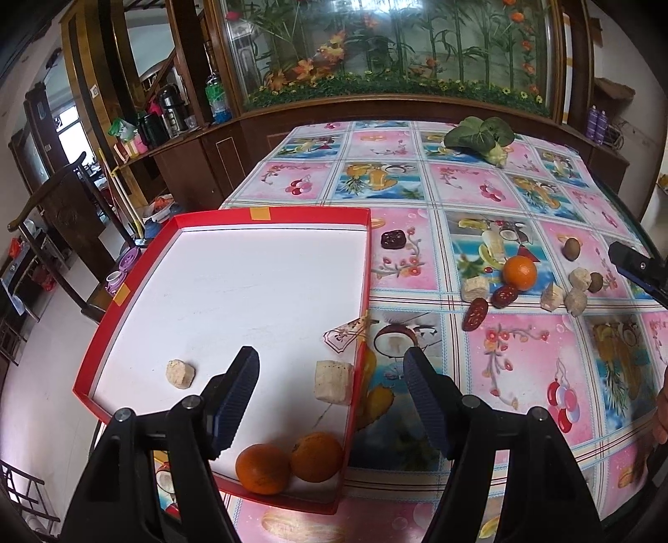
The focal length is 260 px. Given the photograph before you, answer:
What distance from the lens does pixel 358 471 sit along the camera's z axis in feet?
0.429

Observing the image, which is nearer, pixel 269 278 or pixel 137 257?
pixel 269 278

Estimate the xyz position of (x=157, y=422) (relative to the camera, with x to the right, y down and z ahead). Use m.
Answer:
(-0.059, 0.047, 0.063)

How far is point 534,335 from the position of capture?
6.60 inches

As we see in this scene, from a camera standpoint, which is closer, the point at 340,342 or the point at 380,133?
the point at 340,342

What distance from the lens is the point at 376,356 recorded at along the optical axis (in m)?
0.184

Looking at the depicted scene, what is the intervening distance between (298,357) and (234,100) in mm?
1454

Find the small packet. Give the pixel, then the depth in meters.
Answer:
(346, 334), 0.167 meters

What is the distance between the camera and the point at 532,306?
18.5 centimetres

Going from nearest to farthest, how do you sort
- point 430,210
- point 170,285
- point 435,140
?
point 170,285, point 430,210, point 435,140

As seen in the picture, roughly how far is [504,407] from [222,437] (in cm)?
17.8

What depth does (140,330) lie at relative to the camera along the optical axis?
0.210 meters

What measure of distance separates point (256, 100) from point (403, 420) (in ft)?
5.006

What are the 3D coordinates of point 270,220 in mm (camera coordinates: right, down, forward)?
(-70, -71, 283)

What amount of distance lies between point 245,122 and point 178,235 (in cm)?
120.8

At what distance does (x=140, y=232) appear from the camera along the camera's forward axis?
1.574 metres

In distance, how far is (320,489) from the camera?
121 millimetres

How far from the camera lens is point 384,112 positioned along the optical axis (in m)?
1.035
